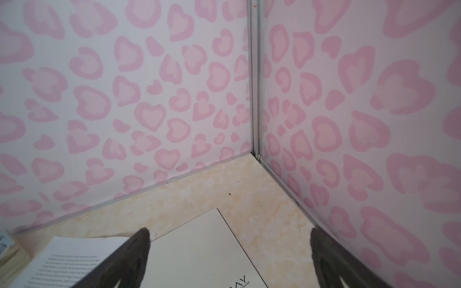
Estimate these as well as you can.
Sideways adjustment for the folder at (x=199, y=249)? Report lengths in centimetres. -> left: 6 cm
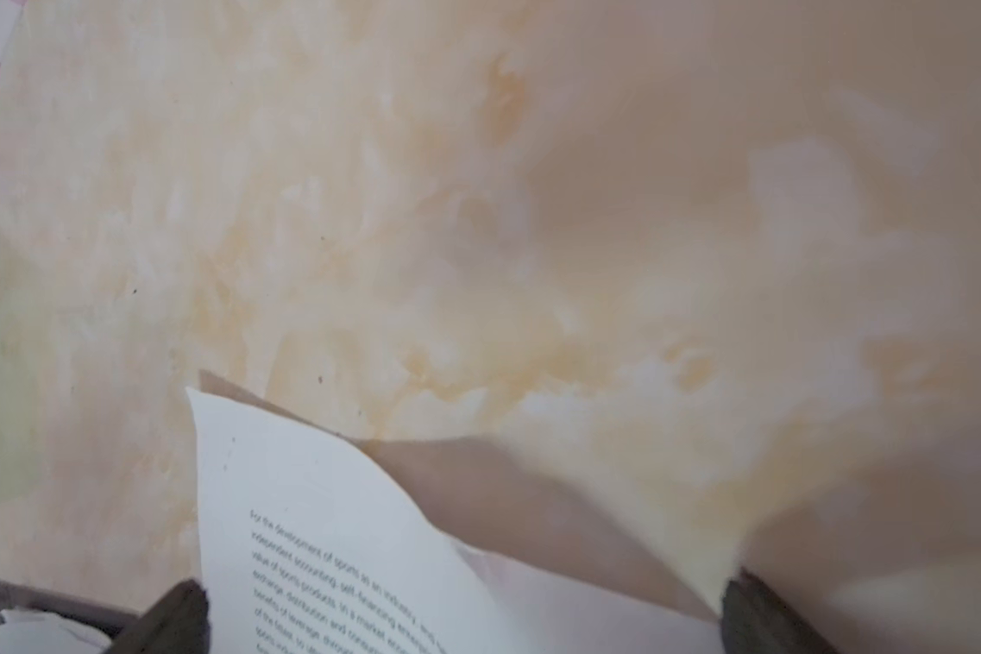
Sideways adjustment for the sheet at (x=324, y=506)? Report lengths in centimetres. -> left: 3 cm
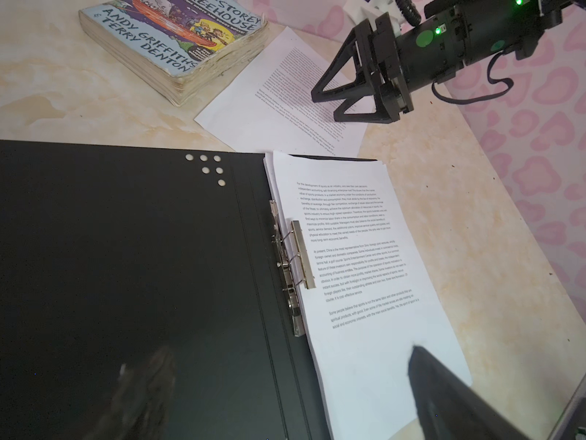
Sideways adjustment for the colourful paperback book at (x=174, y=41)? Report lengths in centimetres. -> left: 13 cm
